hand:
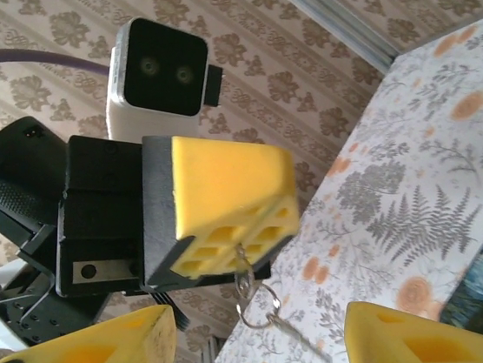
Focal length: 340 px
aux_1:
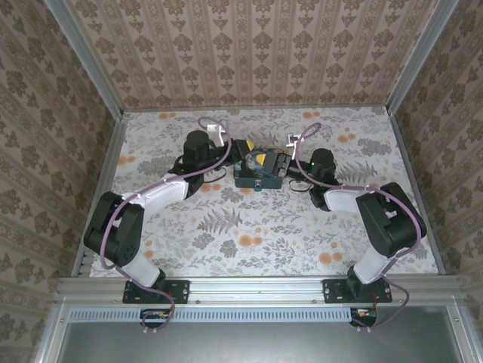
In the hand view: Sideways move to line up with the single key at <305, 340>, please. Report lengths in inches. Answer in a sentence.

The left/right displacement of the single key at <305, 340> relative to the tool tip is 2.6in to the right.

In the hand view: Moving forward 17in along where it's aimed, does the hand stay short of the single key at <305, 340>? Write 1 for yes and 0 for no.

0

